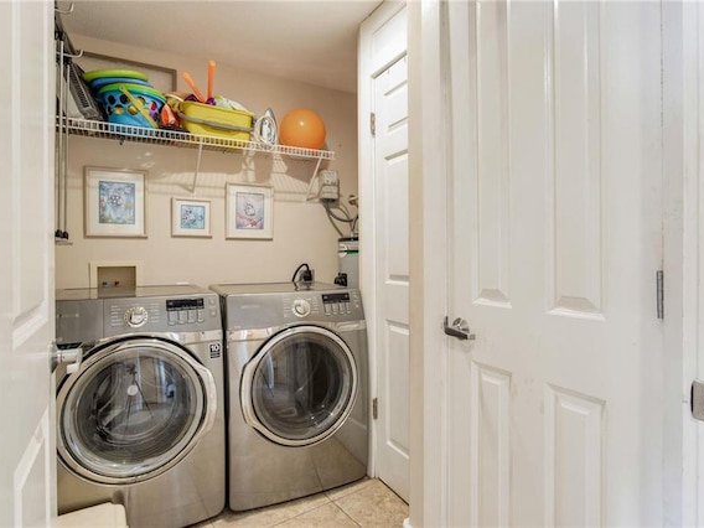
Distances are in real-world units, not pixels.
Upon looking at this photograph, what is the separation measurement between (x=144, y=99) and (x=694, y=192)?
2.21 meters

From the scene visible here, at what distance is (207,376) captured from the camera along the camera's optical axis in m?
1.69

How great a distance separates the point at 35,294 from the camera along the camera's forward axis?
26.4 inches

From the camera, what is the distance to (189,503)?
5.51ft

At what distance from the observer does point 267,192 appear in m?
2.60

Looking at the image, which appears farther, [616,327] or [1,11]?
[616,327]

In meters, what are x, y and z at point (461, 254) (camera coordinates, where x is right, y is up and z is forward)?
(0.36, 0.03, 1.29)

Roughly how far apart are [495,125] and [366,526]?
1.70m

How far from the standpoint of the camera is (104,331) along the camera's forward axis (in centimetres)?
153

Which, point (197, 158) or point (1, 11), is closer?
point (1, 11)

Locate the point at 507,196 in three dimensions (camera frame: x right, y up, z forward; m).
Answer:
(0.44, 0.19, 1.14)

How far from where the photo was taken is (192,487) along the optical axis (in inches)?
66.3

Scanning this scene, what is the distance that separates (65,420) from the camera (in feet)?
4.79

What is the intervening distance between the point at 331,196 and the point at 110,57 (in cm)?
151

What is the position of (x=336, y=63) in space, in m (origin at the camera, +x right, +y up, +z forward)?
(-0.10, 1.28, 2.51)

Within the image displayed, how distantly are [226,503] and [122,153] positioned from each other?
1941mm

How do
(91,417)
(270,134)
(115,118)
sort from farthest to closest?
(270,134) → (115,118) → (91,417)

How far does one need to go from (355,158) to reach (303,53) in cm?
79

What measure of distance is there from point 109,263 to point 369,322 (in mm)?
1491

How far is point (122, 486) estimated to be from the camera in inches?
61.5

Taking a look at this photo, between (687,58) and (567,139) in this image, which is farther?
(567,139)

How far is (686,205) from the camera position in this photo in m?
0.73

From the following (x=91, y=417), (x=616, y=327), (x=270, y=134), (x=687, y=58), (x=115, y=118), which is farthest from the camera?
(x=270, y=134)
